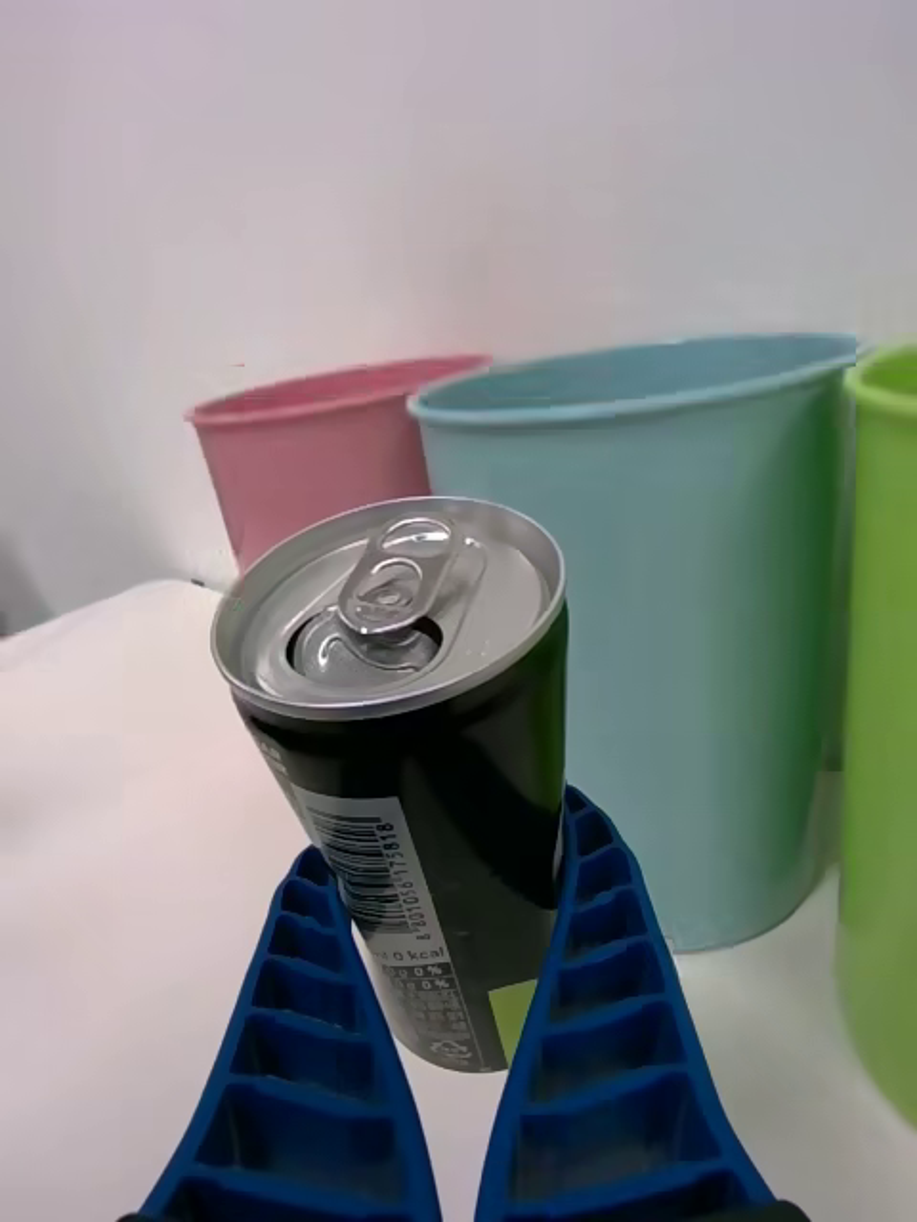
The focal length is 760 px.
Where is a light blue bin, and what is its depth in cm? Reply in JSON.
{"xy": [669, 629], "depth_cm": 24.0}
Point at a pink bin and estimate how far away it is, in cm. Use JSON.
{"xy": [308, 470], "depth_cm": 33.0}
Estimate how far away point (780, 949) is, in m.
0.296
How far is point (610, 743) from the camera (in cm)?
26.5
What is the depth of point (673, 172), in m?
0.327
